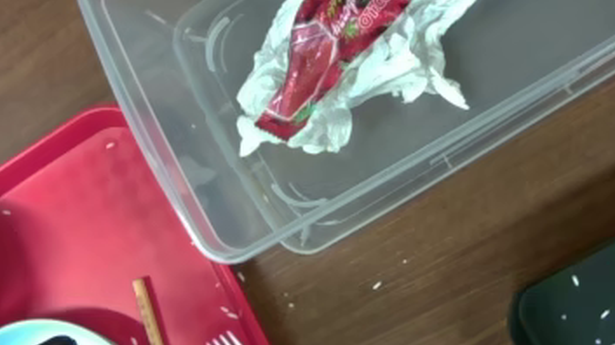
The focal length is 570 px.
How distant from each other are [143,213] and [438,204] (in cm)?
20.1

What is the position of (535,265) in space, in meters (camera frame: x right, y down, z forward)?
(0.138, 0.056, 0.332)

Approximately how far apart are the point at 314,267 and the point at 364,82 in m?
0.123

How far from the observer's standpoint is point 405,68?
0.329 metres

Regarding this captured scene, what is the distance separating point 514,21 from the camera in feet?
1.122

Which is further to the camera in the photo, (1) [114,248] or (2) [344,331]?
(1) [114,248]

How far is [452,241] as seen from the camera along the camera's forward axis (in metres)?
0.346

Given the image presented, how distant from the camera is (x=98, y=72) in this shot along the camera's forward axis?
1.390ft

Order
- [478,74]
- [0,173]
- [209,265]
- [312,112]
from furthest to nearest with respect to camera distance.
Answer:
[0,173]
[209,265]
[478,74]
[312,112]

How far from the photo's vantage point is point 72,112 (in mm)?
427

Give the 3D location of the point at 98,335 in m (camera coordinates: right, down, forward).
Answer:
(-0.137, 0.107, 0.387)

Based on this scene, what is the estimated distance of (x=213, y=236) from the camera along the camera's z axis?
28.1cm

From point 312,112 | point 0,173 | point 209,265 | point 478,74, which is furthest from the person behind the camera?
point 0,173

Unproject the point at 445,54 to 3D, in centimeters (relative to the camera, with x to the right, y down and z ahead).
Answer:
(8.8, -7.5, 35.2)

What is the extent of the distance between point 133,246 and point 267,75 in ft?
0.513

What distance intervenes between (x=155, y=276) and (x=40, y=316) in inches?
3.67

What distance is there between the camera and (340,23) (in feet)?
1.068

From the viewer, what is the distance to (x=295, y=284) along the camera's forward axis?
0.371 metres

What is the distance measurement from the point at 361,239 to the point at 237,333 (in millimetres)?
102

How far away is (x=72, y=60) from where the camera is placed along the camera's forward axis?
0.431 m

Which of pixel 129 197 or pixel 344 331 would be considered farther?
pixel 129 197

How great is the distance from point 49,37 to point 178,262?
0.200 meters

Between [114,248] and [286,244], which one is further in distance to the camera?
[114,248]
